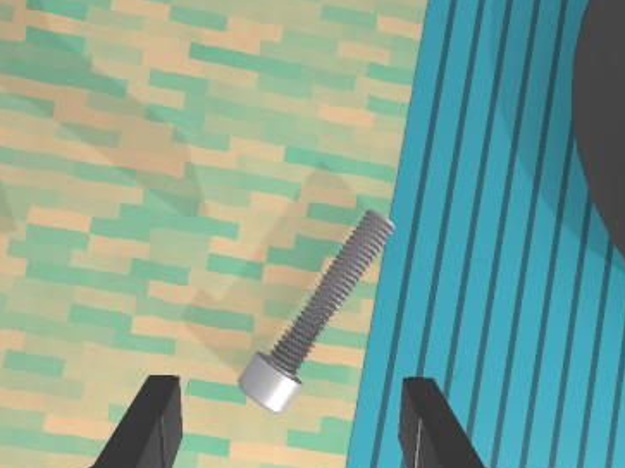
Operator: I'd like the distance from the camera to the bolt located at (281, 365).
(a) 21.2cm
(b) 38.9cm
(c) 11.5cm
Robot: (a) 21.2cm
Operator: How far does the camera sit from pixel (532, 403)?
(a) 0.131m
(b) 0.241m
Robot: (b) 0.241m
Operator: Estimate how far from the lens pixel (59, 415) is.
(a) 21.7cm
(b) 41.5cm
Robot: (a) 21.7cm
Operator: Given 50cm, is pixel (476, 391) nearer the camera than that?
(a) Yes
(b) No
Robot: (a) Yes
